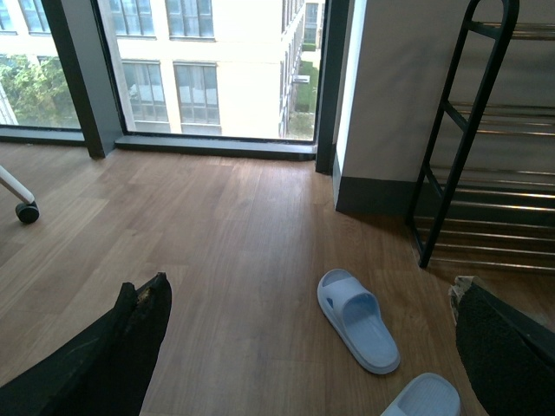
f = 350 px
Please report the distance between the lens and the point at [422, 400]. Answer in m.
0.550 m
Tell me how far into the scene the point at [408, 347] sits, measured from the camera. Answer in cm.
68.5 cm
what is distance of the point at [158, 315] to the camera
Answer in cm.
8.8 cm
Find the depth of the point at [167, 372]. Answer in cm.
64.0 cm
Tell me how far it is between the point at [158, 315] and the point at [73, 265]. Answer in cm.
91.5 cm
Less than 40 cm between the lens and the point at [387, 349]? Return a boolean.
false
